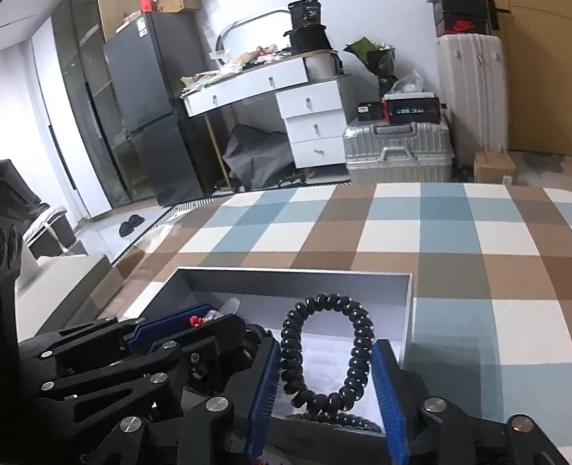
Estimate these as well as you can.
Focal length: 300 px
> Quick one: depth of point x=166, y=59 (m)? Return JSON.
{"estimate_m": 1.59}
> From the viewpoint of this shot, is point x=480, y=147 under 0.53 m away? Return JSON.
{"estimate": false}
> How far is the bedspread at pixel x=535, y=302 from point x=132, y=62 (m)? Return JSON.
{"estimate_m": 2.23}
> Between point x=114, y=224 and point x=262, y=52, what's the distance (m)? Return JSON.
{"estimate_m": 1.88}
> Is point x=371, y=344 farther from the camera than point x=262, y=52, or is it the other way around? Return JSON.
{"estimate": "point x=262, y=52"}
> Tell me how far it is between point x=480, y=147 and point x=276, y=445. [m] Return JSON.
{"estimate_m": 1.48}
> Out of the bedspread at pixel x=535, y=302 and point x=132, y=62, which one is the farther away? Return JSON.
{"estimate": "point x=132, y=62"}
